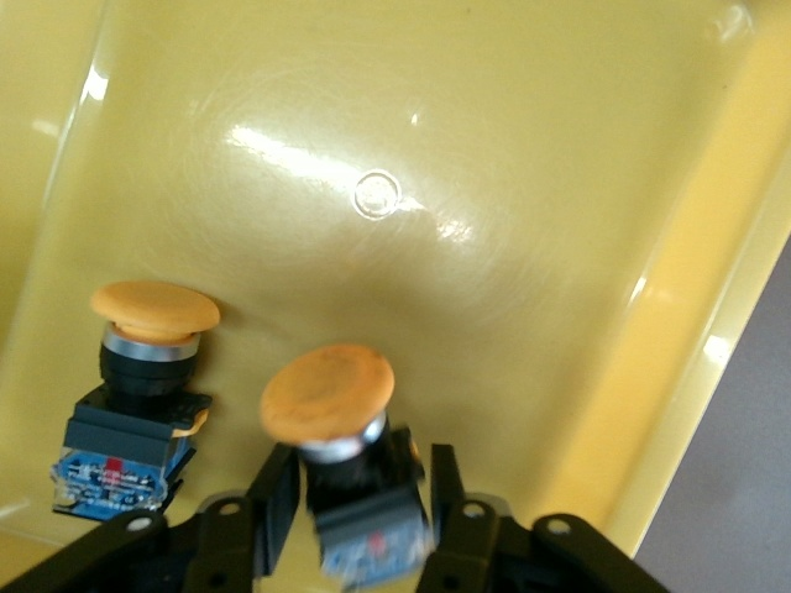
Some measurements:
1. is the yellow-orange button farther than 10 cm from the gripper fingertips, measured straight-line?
no
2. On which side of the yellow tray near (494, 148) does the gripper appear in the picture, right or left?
left
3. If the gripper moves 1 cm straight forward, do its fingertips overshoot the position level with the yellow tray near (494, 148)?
no
